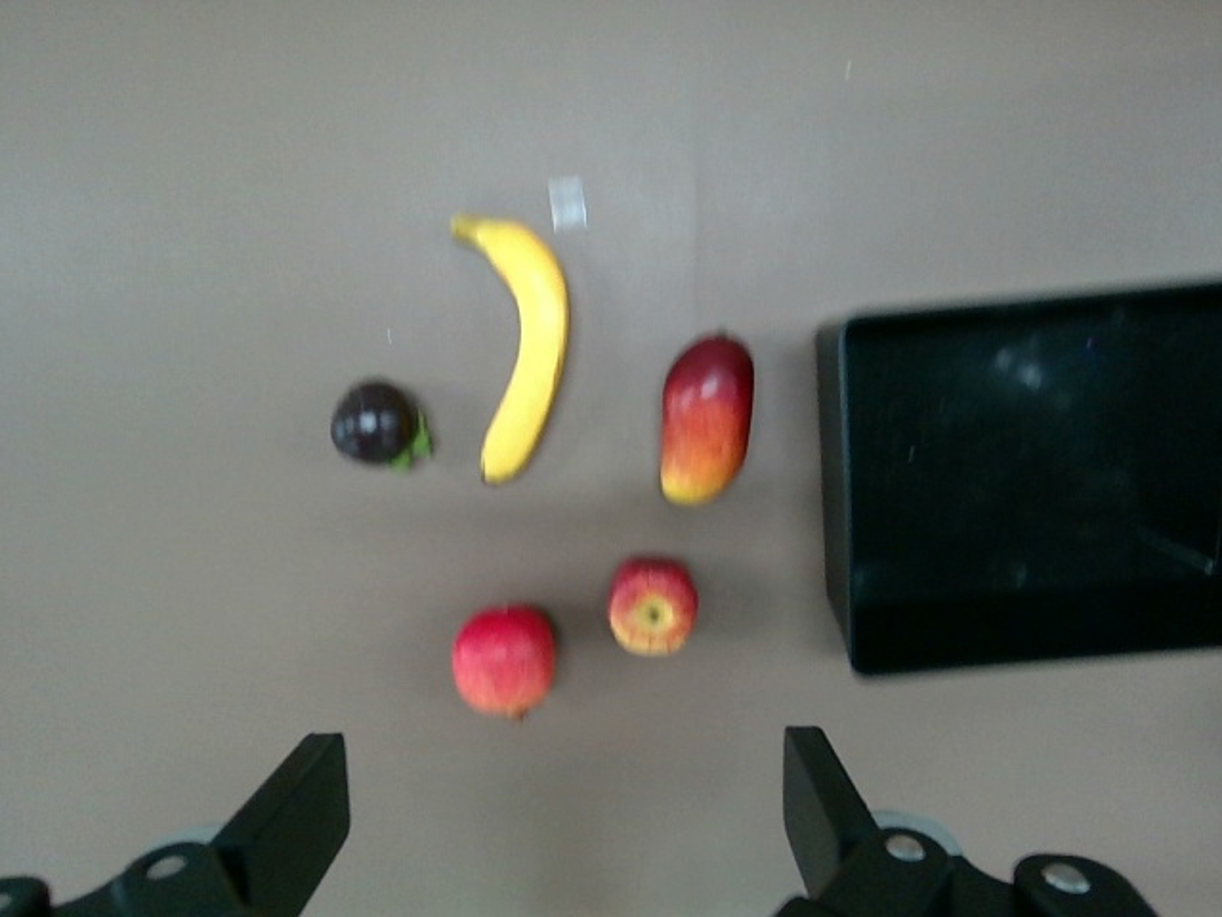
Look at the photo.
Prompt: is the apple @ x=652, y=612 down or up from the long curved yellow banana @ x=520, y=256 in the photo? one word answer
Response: Down

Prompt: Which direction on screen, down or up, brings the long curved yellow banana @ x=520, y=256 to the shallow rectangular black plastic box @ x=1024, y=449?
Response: Down

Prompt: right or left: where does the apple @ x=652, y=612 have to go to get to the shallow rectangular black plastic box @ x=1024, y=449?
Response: Right

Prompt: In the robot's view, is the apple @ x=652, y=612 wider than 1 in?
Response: Yes

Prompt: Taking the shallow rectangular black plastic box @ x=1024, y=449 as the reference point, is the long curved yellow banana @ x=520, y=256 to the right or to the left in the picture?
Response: Left

